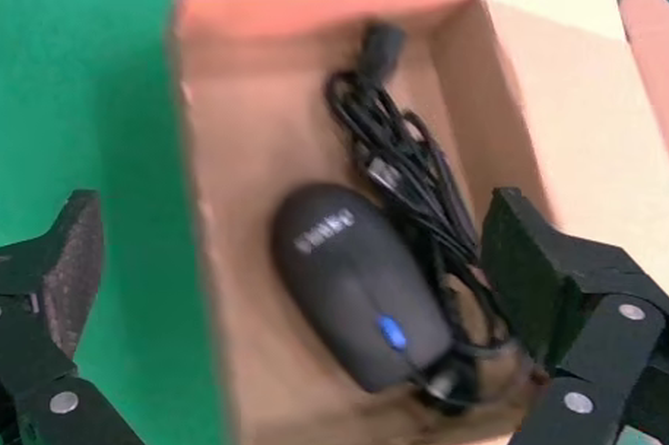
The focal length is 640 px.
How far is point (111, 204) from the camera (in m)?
0.319
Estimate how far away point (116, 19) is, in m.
0.351
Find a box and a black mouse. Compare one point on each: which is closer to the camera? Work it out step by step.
Box: at (551, 79), depth: about 36.6 cm
Black mouse: at (345, 261), depth: about 29.7 cm
Compare the depths: 29.7 < 36.6
Closer: black mouse
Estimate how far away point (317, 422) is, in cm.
31.1
